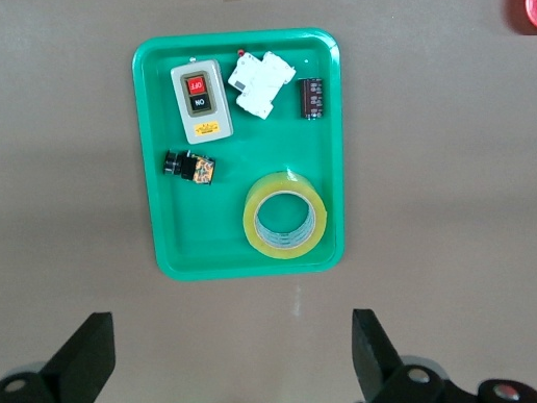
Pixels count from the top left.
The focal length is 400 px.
> What's the range from the camera to the tape at column 284, row 215?
1) 58.5 cm
2) 430.2 cm
3) 113.8 cm
4) 221.3 cm
1)
> If I'm looking through this camera, how far away is the green tray at column 149, row 173?
1) 460.3 cm
2) 109.5 cm
3) 53.4 cm
4) 224.5 cm
3)
> The green tray at column 149, row 173 is how far from the tape at column 284, row 215?
1) 29.8 cm
2) 13.3 cm
3) 19.9 cm
3)
> Ignore everything else; how wide is the green tray at column 149, row 173?
1) 12.6 cm
2) 26.6 cm
3) 56.1 cm
2)
